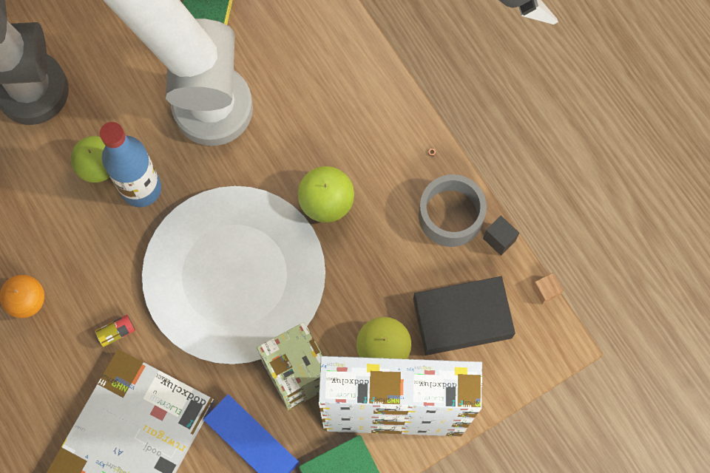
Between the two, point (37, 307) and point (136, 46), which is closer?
point (37, 307)

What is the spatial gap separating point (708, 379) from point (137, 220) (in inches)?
53.30

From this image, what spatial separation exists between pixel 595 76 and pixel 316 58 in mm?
1090

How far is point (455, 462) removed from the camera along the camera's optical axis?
2587mm

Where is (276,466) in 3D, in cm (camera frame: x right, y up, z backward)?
(-10.6, -30.9, -170.8)

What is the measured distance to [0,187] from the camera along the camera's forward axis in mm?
1844

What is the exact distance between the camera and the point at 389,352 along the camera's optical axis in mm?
1713

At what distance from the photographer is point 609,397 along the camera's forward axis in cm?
262.1

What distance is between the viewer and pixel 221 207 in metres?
1.825

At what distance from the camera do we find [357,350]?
1740 millimetres

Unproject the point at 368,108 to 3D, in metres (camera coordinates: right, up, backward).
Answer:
(0.020, 0.189, -1.877)

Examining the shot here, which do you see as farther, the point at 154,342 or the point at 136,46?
the point at 136,46

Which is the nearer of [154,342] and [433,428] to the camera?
[433,428]

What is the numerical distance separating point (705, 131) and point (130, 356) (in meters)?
1.533

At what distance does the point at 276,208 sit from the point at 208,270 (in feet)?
0.431

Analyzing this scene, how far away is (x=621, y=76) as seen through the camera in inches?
110.63

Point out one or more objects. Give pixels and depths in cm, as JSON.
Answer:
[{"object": "box", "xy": [293, 364], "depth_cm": 164.5}, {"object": "plate", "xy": [232, 273], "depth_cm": 180.6}]

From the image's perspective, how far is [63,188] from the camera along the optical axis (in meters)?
1.844
